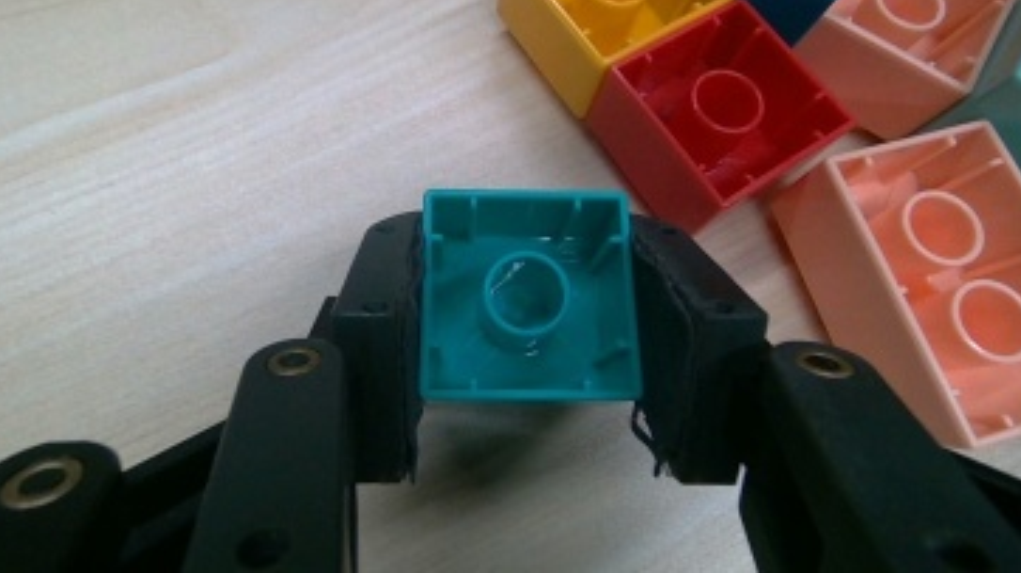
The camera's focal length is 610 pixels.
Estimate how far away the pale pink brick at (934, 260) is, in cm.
9.1
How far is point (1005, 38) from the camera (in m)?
0.108
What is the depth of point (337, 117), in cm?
12.8
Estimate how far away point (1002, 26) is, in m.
0.112
